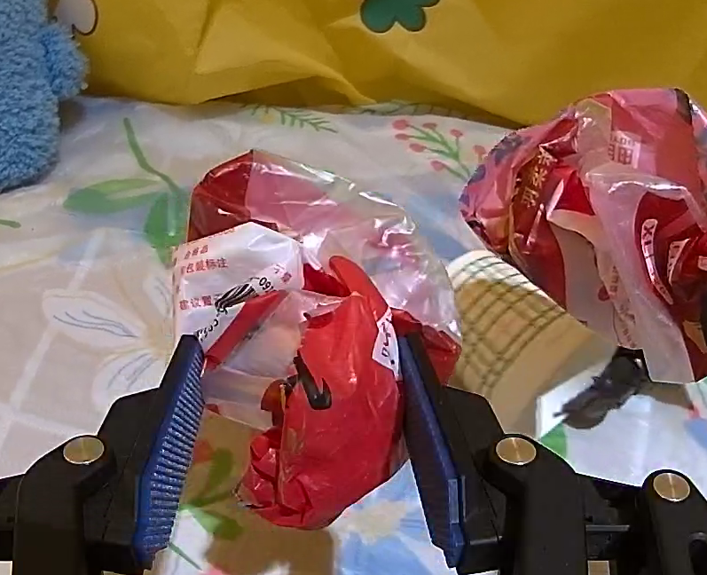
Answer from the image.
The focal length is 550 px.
Comparing the spot at pixel (446, 330) with the spot at pixel (303, 482), the nearer to the camera is the spot at pixel (303, 482).
The camera is separated from the spot at pixel (203, 360) by 11.7 cm.
The spot at pixel (438, 21) and the spot at pixel (594, 388) differ in depth, and the closer of them is the spot at pixel (594, 388).
In camera coordinates, the spot at pixel (431, 205) has a depth of 36.4 cm.
